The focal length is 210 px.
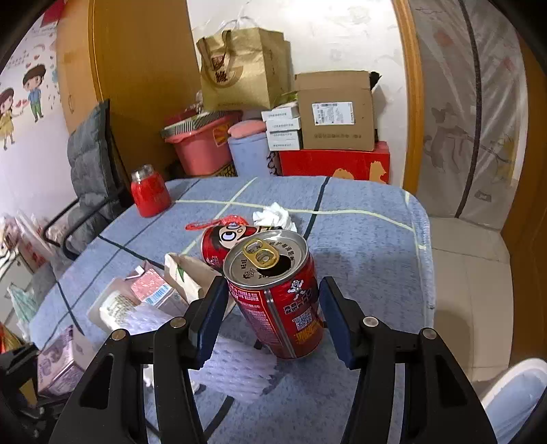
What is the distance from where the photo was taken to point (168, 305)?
15.9cm

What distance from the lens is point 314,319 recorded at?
0.121 m

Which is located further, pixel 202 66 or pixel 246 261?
pixel 202 66

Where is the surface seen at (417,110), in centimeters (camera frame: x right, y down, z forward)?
(53.1, -43.6, 53.7)

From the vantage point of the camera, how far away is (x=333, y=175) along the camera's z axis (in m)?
0.708

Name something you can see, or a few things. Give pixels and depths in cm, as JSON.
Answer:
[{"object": "open red soda can", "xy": [279, 294], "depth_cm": 9.8}]

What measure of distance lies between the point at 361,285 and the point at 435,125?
3.476ft

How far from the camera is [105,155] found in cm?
44.5

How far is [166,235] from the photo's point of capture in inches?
13.11

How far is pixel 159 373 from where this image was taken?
4.6cm

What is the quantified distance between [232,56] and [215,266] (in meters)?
0.670

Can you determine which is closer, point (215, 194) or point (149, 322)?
point (149, 322)

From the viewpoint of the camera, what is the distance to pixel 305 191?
36.6 centimetres

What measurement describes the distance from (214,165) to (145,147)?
314 mm

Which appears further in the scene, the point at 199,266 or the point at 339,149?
the point at 339,149

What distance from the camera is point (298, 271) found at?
100mm

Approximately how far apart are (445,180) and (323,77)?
0.896m

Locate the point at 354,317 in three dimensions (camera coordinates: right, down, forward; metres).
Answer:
(0.034, 0.037, 0.077)
